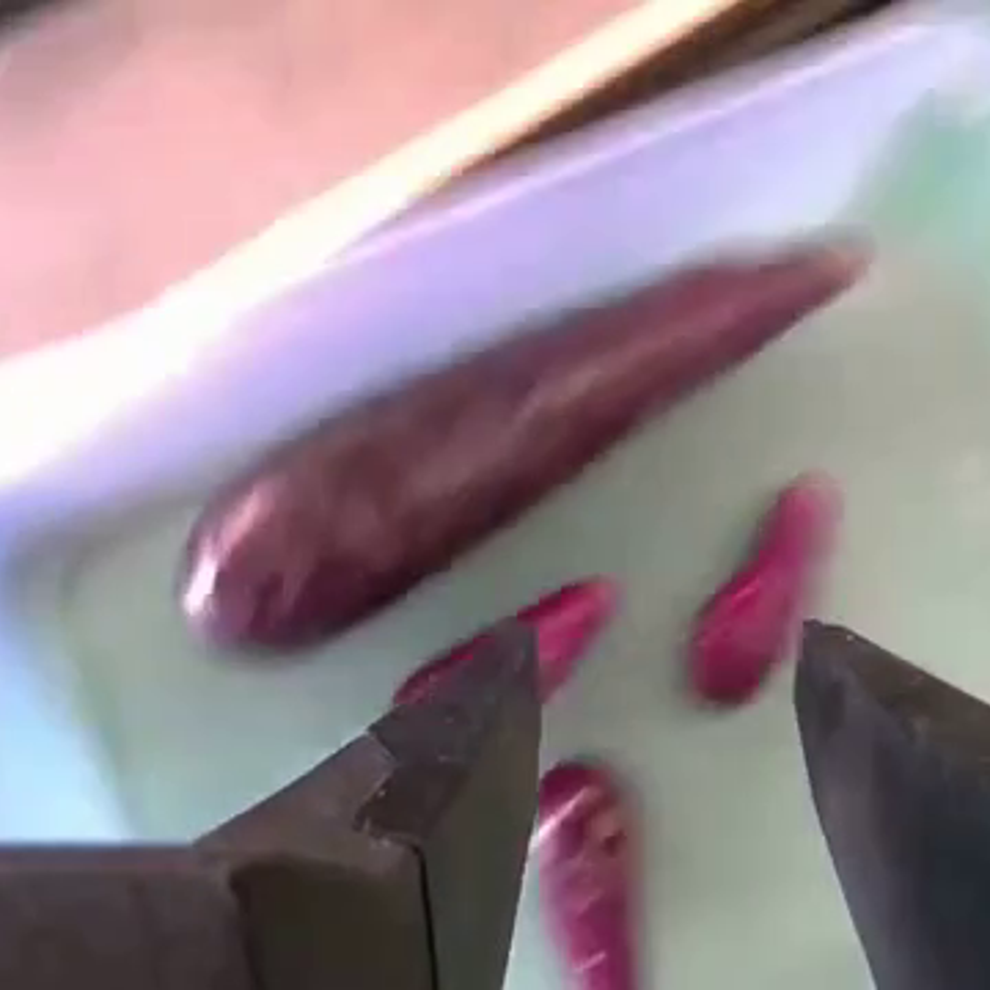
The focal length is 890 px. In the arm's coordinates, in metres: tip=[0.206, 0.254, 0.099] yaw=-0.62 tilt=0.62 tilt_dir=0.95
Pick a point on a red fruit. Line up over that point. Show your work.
Red fruit: at (752, 617)
Where the gripper would land: (634, 702)
Gap right in the picture ≈ 0.027 m
Gap up in the picture ≈ 0.019 m
Picture right, in the arm's axes = (cos(yaw), sin(yaw)) = (cos(-0.62), sin(-0.62)) = (0.814, -0.581)
Picture up, in the arm's axes = (-sin(yaw), cos(yaw)) = (0.581, 0.814)
Move = gap right × picture right + gap up × picture up = 0.027 × (0.814, -0.581) + 0.019 × (0.581, 0.814) = (0.033, 0.000) m
New position = tip + move = (0.206, 0.254) + (0.033, 0.000) = (0.239, 0.254) m
Distance to move = √(0.033² + 0.000²) = 0.033 m
Lined up before moving (within 0.02 m)? 0.033 ≥ 0.02, so no
